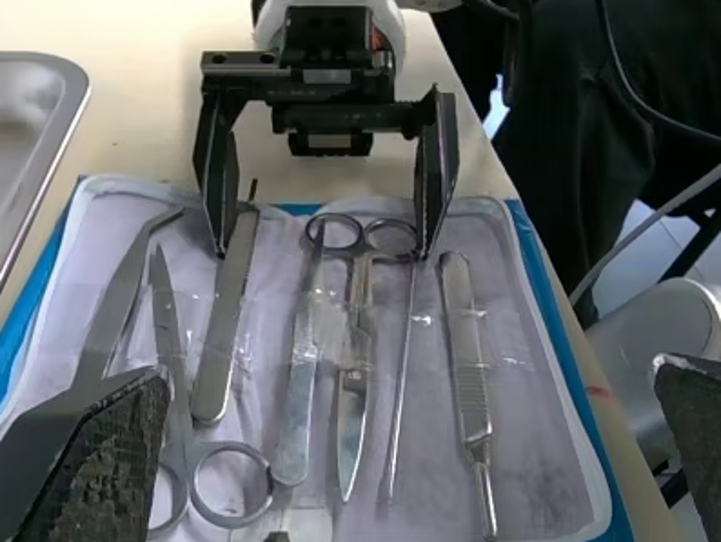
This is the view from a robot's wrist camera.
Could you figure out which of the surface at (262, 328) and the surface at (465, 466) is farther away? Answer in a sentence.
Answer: The surface at (262, 328) is more distant.
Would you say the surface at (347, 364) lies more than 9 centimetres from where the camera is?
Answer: yes
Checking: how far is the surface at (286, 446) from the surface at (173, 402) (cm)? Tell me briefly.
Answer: ~3.7 centimetres
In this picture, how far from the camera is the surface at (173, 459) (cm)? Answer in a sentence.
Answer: It's 19.6 centimetres away.
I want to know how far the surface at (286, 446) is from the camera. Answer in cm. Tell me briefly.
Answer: 20.0 centimetres or so.
